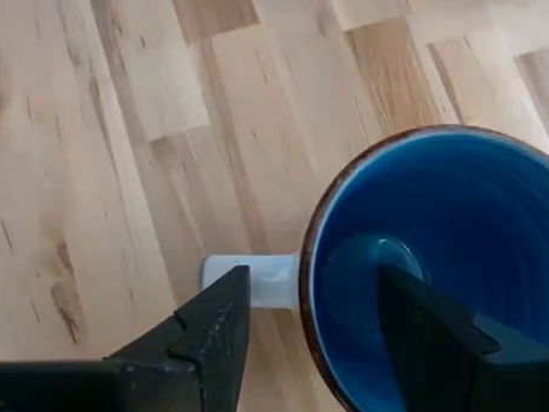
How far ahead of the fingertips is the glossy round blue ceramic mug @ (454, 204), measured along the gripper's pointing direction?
4.0 centimetres
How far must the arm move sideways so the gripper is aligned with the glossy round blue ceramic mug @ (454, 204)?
5.4 centimetres right
